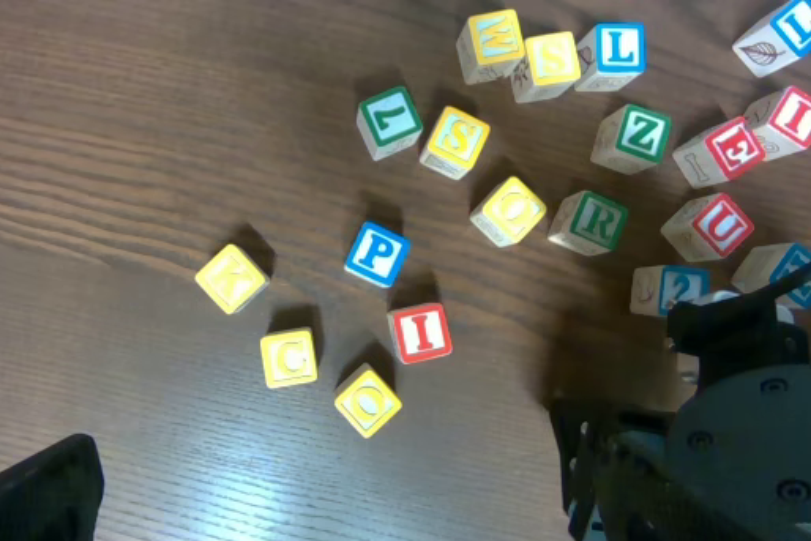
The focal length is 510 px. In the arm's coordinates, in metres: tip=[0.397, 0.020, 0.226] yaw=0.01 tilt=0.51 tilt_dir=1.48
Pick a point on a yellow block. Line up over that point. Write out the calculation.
Yellow block: at (286, 347)
Spot straight below the gripper: (322, 356)
Gap right in the image ≈ -0.022 m
Gap up in the image ≈ 0.008 m
Image right, in the arm's axes = (cos(yaw), sin(yaw)) = (cos(0.01), sin(0.01)) = (1.000, 0.010)
Image up, in the arm's axes = (-sin(yaw), cos(yaw)) = (-0.010, 1.000)
Move = gap right · image right + gap up · image up = -0.022 · (1.000, 0.010) + 0.008 · (-0.010, 1.000) = (-0.022, 0.008) m
Target = tip + move = (0.397, 0.020) + (-0.022, 0.008) = (0.375, 0.028) m
Length of the move = √((-0.022)² + 0.008²) = 0.023 m
Lined up already (within 0.02 m)? 0.023 ≥ 0.02, so no
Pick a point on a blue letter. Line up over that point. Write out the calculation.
Blue letter: at (381, 246)
Spot straight below the gripper: (322, 356)
Gap right in the image ≈ 0.033 m
Gap up in the image ≈ 0.067 m
Image right, in the arm's axes = (cos(yaw), sin(yaw)) = (cos(0.01), sin(0.01)) = (1.000, 0.010)
Image up, in the arm's axes = (-sin(yaw), cos(yaw)) = (-0.010, 1.000)
Move = gap right · image right + gap up · image up = 0.033 · (1.000, 0.010) + 0.067 · (-0.010, 1.000) = (0.032, 0.067) m
Target = tip + move = (0.397, 0.020) + (0.032, 0.067) = (0.429, 0.087) m
Length of the move = √(0.032² + 0.067²) = 0.074 m
Lined up already (within 0.02 m)? 0.074 ≥ 0.02, so no
